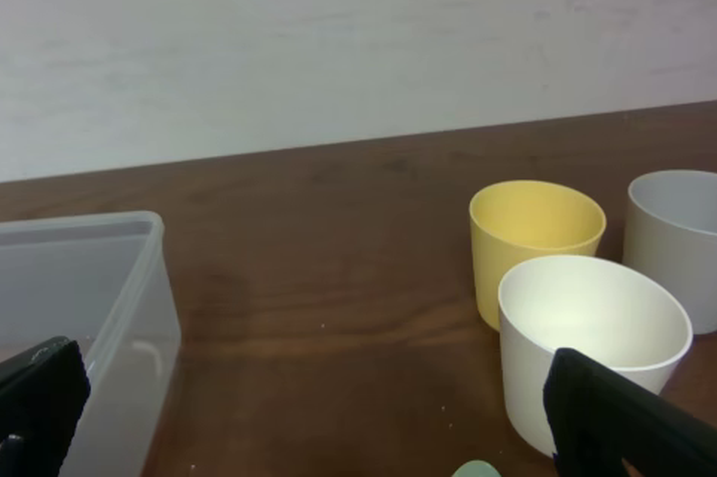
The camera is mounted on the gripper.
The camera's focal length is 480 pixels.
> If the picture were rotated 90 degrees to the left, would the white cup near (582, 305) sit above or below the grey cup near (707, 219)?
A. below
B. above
A
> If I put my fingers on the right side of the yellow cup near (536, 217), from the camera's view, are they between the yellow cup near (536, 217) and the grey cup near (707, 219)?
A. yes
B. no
A
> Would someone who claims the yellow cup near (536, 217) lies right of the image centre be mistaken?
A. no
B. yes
A
